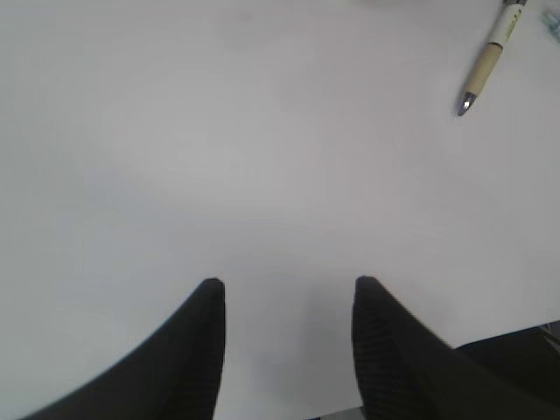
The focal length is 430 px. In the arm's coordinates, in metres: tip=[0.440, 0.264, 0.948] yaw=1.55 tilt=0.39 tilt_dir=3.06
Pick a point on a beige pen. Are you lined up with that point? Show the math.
Beige pen: pixel (488, 57)
Going straight down, the gripper lands at: (277, 247)
Gap right in the picture ≈ 0.144 m
Gap up in the picture ≈ 0.133 m
Picture right, in the arm's axes = (cos(yaw), sin(yaw)) = (cos(1.55), sin(1.55)) = (0.021, 1.000)
Picture up, in the arm's axes = (-sin(yaw), cos(yaw)) = (-1.000, 0.021)
Move = gap right · picture right + gap up · picture up = 0.144 · (0.021, 1.000) + 0.133 · (-1.000, 0.021) = (-0.130, 0.147) m
Goal = tip + move = (0.440, 0.264) + (-0.130, 0.147) = (0.310, 0.411) m
Length of the move = √((-0.130)² + 0.147²) = 0.196 m
Lined up (within 0.02 m)? 0.196 ≥ 0.02, so no
